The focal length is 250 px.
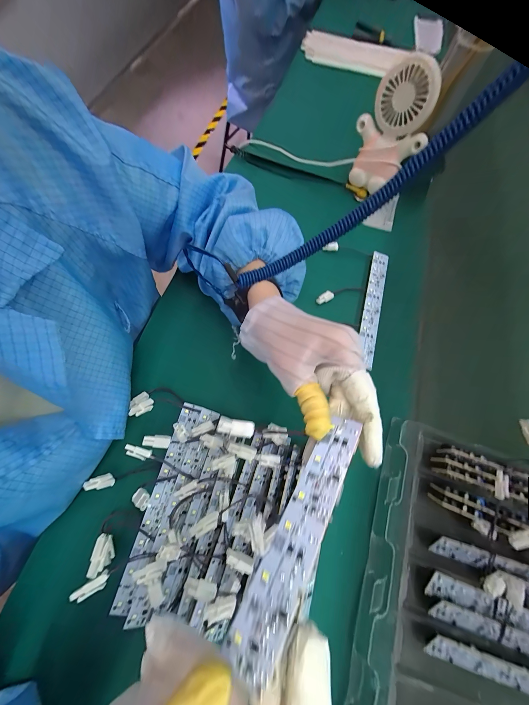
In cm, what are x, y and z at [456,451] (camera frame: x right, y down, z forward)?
(21.6, 11.2, 28.1)

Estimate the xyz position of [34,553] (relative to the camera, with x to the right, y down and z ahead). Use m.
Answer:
(-0.230, 0.201, 0.250)

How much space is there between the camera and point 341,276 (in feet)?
1.319

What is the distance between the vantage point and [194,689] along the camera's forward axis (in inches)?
3.75

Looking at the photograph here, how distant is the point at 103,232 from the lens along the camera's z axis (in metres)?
0.221

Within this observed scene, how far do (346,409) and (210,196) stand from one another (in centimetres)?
26.6

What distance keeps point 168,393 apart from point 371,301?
30.4 cm

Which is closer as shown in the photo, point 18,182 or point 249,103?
point 18,182

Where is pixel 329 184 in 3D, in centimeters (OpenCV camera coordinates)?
(11.8, -30.6, 45.4)

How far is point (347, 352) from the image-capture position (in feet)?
0.544

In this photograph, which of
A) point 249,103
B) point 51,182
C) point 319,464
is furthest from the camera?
point 249,103

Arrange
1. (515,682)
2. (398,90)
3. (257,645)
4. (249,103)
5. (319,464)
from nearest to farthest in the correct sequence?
1. (257,645)
2. (319,464)
3. (515,682)
4. (398,90)
5. (249,103)

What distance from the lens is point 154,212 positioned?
257 millimetres

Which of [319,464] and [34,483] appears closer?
[319,464]

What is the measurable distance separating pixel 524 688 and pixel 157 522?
0.369 meters

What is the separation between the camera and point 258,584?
0.122m

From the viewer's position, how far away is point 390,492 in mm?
269

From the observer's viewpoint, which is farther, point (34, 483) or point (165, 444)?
point (165, 444)

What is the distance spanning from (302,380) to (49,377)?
163 millimetres

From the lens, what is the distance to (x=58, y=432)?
0.671 ft

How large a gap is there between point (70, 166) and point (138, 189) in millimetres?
59

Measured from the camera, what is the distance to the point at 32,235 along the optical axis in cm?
15.9

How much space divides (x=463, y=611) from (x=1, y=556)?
0.447 m
